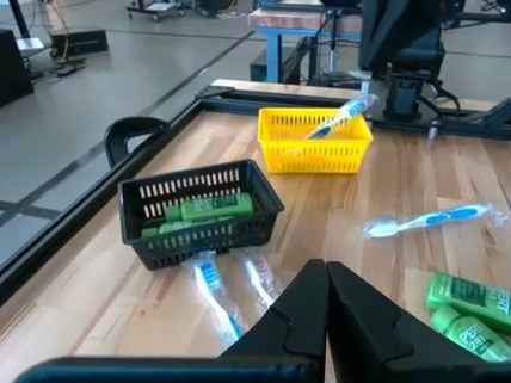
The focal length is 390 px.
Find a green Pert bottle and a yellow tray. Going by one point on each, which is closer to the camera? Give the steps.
Green Pert bottle: pixel (197, 209), depth ≈ 43.4 cm
Yellow tray: pixel (332, 154), depth ≈ 52.4 cm
Comparison: 43.4 < 52.4
Closer: green Pert bottle
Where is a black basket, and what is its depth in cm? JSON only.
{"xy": [160, 191], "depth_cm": 44.4}
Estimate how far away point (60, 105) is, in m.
3.175
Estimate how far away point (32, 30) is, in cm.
431.8
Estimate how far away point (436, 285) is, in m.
0.349
